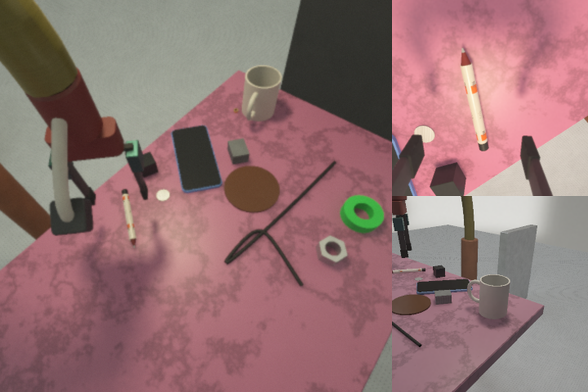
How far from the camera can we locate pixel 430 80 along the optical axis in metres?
0.193

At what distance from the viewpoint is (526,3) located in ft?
0.540

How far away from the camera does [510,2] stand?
0.164 meters

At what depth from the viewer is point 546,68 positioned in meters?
0.189

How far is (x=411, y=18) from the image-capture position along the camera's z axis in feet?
0.554

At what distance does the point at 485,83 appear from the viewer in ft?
0.641

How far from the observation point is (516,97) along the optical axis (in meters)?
0.202

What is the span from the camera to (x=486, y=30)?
6.84 inches
